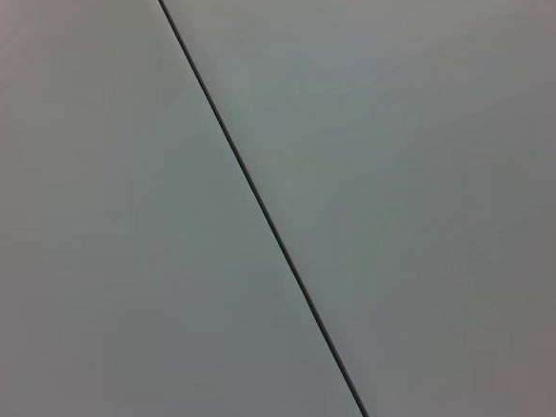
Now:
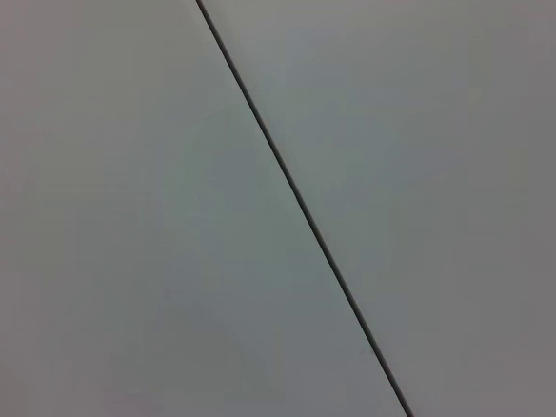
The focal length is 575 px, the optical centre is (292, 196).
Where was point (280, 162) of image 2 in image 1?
[291, 263]
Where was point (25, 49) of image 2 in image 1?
[64, 160]
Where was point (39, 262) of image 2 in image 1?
[68, 357]
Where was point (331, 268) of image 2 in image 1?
[339, 366]
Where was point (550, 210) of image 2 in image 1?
[541, 314]
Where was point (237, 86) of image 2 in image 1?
[253, 193]
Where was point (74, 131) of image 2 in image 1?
[105, 235]
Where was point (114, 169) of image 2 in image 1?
[140, 270]
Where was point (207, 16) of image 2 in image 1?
[226, 131]
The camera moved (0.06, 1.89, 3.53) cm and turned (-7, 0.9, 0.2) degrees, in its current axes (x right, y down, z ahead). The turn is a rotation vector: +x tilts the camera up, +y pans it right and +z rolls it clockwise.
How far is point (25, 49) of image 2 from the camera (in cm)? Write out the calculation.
In image 1: (64, 160)
Lens distortion: small
Corrected for the turn = (64, 160) rotated by (7, -0.9, -0.2) degrees = (50, 89)
Shift in y = 89 - 49 = 40 px
Pixels from centre = 89 - 196 = -107 px
Depth = (focal length × move down - pixels from centre × move ahead) / shift = (575 × 1.89 - (-107) × 3.53) / 40 = (1086.75 - (-377.71)) / 40 = 1464.46 / 40 = 36.6 cm
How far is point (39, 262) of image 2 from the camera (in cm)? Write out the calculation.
In image 1: (68, 357)
Lens distortion: small
Corrected for the turn = (68, 357) rotated by (7, -0.9, -0.2) degrees = (64, 285)
Shift in x = 64 - 39 = 25 px
Pixels from centre = 64 - 292 = -228 px
Depth = (focal length × move right - pixels from centre × move ahead) / shift = (575 × 0.06 - (-228) × 3.53) / 25 = (34.5 - (-804.84)) / 25 = 839.34 / 25 = 33.6 cm
